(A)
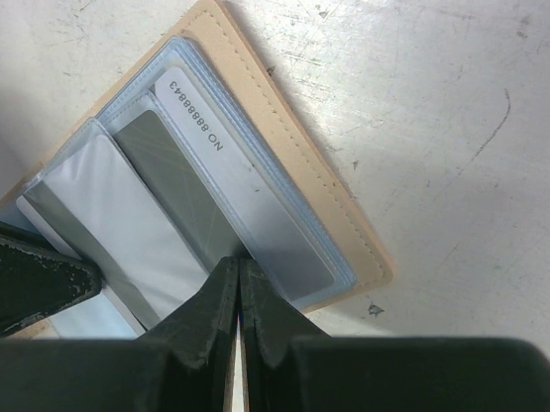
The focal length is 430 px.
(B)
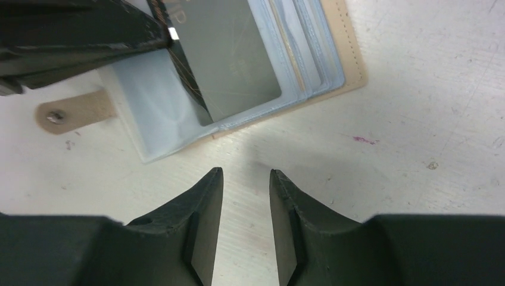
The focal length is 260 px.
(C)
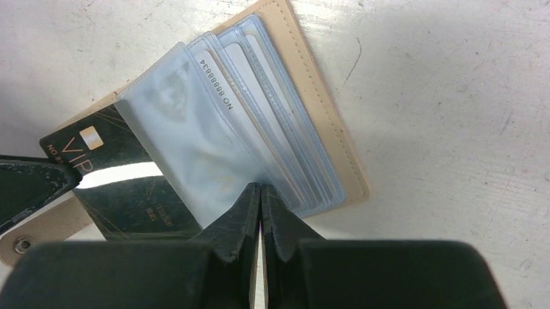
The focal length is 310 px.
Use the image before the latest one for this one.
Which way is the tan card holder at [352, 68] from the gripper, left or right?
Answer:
Right
